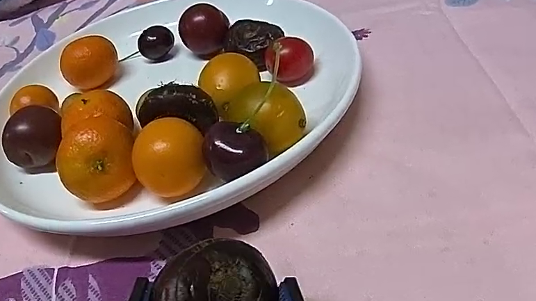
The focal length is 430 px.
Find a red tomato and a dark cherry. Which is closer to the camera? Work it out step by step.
Red tomato: at (297, 58), depth ≈ 25.4 cm
Dark cherry: at (232, 152), depth ≈ 18.5 cm
Comparison: 18.5 < 25.4
Answer: dark cherry
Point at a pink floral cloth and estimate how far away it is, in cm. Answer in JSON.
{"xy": [514, 215], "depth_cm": 16.2}
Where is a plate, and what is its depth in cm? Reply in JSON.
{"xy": [35, 199], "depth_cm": 23.5}
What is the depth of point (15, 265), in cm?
21.3
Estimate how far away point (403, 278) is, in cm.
16.0
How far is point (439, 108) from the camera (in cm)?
22.2
